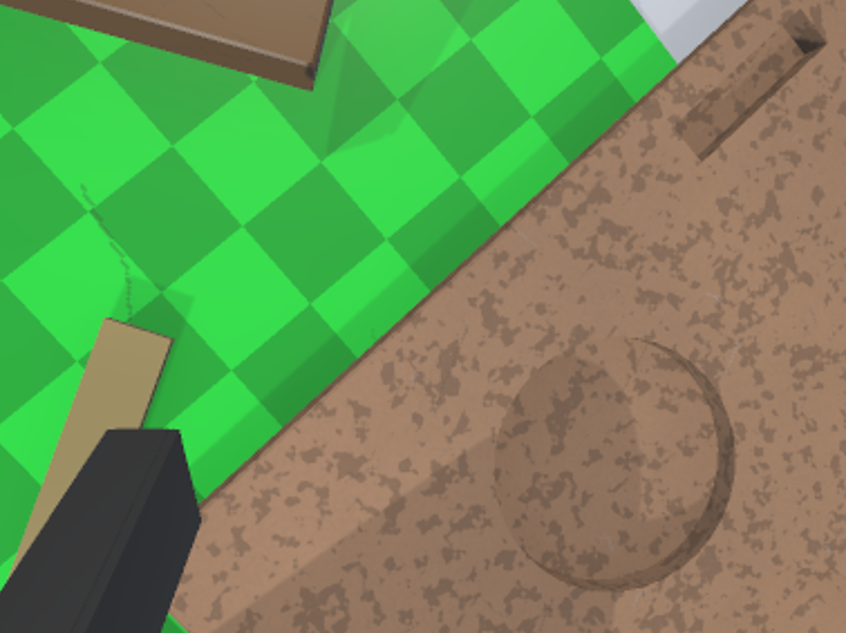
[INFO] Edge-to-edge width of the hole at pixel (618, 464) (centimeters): 4.3
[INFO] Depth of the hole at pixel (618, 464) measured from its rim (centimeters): 0.6
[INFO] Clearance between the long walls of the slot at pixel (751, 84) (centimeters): 0.8
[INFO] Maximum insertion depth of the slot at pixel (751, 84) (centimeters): 0.6
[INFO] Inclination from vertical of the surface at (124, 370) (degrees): 90
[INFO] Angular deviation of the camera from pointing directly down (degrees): 9
